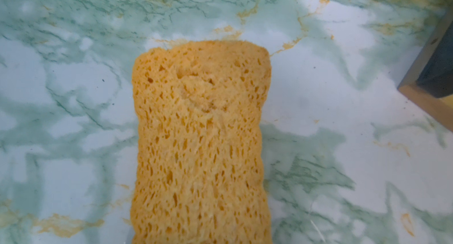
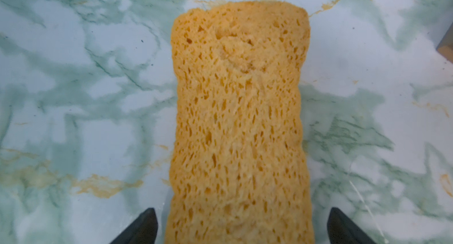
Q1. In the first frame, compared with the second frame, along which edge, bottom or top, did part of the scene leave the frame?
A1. bottom

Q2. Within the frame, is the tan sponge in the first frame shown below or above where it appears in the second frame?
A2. below

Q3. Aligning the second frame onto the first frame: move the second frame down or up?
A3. down

